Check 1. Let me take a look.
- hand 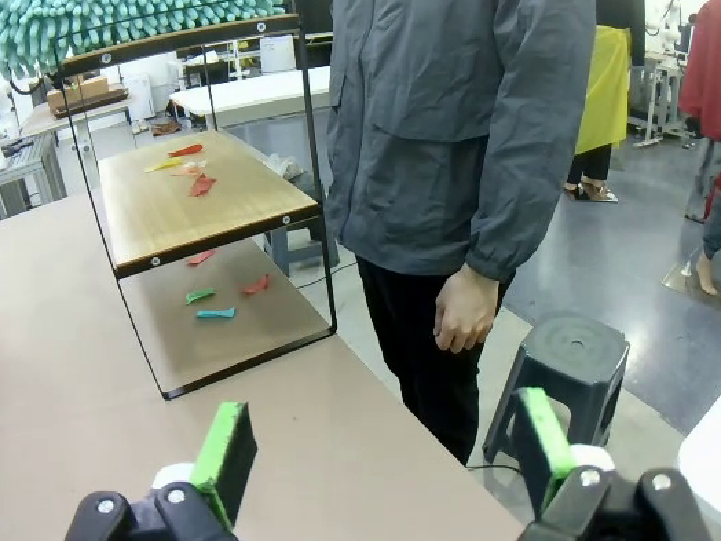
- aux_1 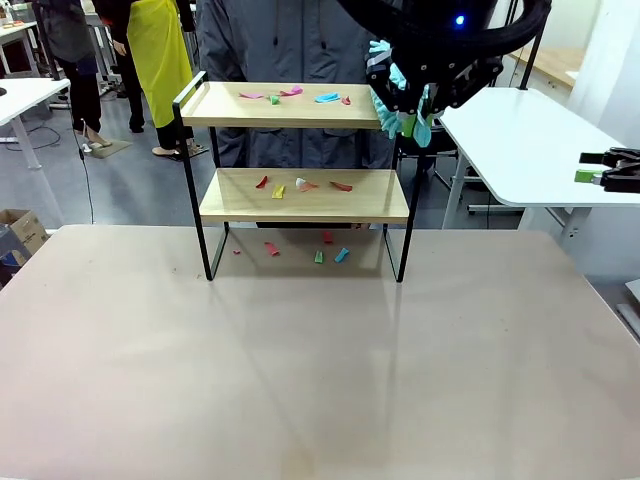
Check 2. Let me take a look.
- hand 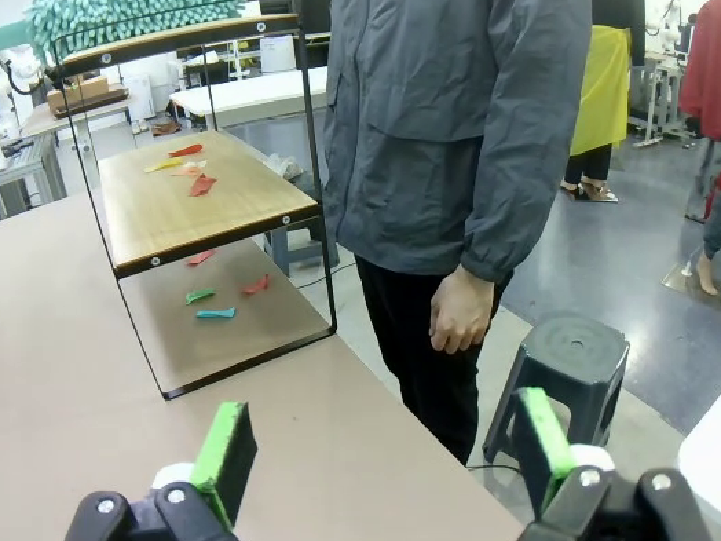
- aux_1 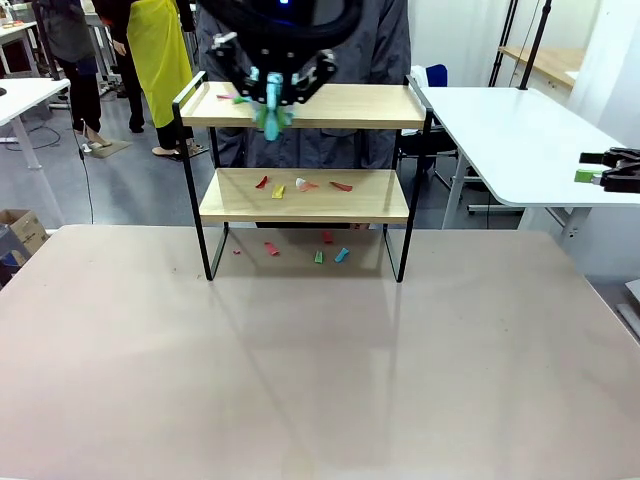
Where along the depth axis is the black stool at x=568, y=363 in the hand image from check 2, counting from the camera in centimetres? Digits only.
110.7
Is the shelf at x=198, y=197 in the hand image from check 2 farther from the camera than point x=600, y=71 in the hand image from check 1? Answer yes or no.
no
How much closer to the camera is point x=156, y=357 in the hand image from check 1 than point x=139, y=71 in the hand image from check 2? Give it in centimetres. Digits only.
474.3
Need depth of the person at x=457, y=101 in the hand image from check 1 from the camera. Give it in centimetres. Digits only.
57.4
